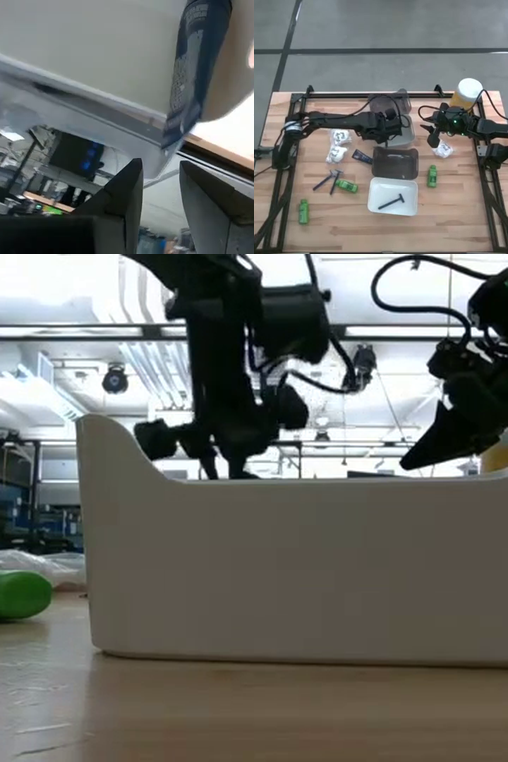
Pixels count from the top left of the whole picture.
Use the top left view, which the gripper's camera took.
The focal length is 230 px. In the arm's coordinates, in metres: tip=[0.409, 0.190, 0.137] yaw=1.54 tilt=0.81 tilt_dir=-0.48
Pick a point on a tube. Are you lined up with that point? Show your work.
Tube: at (192, 64)
Going straight down, the gripper lands at: (175, 134)
Error right in the image ≈ -0.005 m (measured parallel to the ground, though from here the point appears right of the landing spot)
Error up in the image ≈ 0.022 m
Image right, in the arm's axes = (cos(yaw), sin(yaw)) = (cos(1.54), sin(1.54)) = (0.031, 1.000)
Image up, in the arm's axes = (-sin(yaw), cos(yaw)) = (-1.000, 0.031)
Move = error right × image right + error up × image up = -0.005 × (0.031, 1.000) + 0.022 × (-1.000, 0.031) = (-0.022, -0.004) m
Goal = tip + move = (0.409, 0.190) + (-0.022, -0.004) = (0.387, 0.186) m
Distance to move = √((-0.022)² + (-0.004)²) = 0.022 m
Lined up (within 0.02 m)? 0.022 ≥ 0.02, so no
